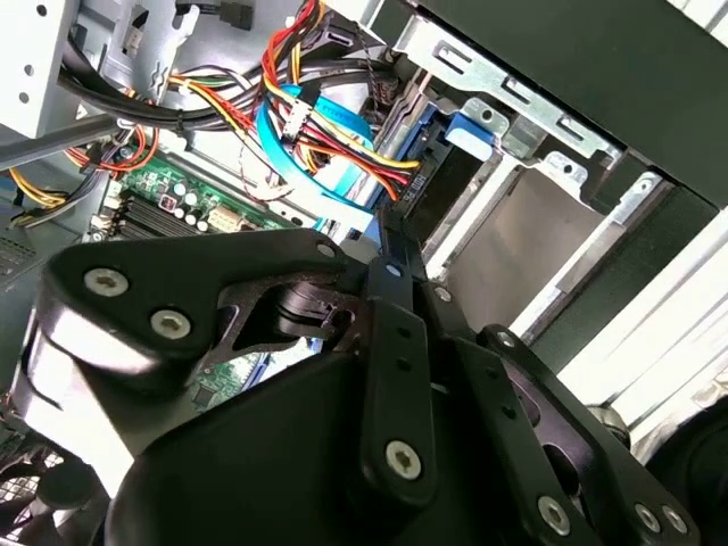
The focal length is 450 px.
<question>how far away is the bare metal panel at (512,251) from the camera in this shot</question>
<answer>27 centimeters</answer>
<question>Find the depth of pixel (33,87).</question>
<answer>15 centimeters</answer>
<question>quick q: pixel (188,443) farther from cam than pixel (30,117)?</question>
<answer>no</answer>
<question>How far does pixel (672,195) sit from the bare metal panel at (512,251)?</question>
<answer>12 centimeters</answer>
